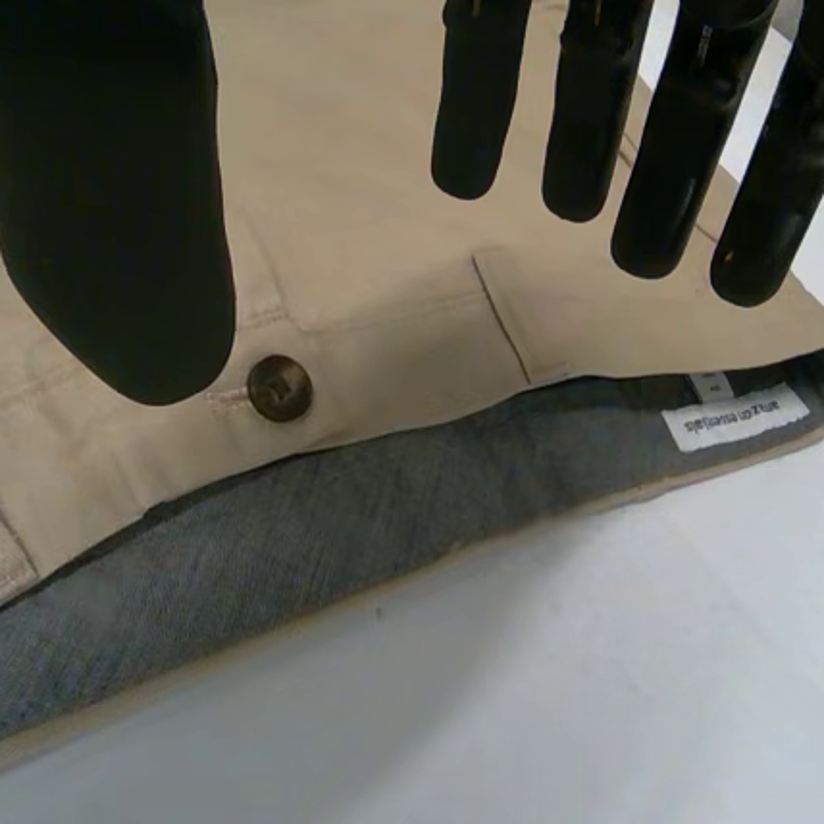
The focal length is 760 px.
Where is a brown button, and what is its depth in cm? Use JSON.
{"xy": [278, 387], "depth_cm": 19.4}
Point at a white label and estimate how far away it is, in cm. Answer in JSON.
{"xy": [742, 416], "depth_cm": 28.1}
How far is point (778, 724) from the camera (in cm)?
21.6
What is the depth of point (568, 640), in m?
0.202
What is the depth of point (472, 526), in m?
0.203
